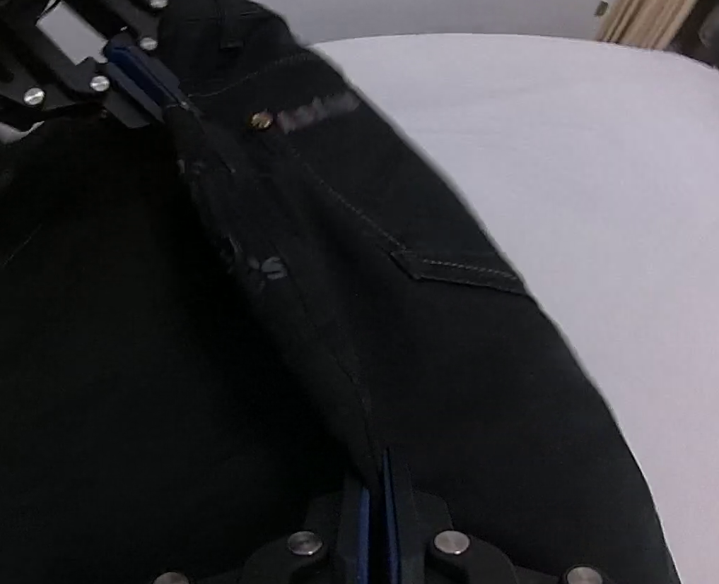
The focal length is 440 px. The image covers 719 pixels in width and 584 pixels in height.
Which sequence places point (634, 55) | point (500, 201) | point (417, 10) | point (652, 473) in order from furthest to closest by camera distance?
1. point (417, 10)
2. point (634, 55)
3. point (500, 201)
4. point (652, 473)

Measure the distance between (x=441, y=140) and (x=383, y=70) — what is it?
0.085 meters

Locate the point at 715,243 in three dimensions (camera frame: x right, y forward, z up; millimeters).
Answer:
(323, 298, 55)

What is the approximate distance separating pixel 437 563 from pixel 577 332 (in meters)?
0.192

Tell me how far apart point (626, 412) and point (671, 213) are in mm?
205

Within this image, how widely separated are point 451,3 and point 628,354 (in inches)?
53.24

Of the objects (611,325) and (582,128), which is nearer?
(611,325)

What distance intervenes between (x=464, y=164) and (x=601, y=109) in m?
0.217

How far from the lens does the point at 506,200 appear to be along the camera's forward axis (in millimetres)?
262

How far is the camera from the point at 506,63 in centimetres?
35.6

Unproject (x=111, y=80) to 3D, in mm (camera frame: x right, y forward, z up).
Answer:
(-87, 123, 77)

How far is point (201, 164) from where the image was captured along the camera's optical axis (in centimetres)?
12.9

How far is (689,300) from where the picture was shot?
9.99 inches

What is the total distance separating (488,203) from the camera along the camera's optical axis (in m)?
0.257

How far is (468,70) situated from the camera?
33.2 cm

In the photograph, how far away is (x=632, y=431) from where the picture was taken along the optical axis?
0.199 meters

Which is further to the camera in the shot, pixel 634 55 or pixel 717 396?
pixel 634 55

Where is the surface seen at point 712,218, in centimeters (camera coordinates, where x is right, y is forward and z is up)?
(34.3, 31.9, 8.4)

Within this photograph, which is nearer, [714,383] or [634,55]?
[714,383]

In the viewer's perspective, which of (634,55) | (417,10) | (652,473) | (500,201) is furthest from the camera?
(417,10)

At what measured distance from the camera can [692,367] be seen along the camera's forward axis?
8.96 inches

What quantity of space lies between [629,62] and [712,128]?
0.526 ft

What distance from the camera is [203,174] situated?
5.08 inches
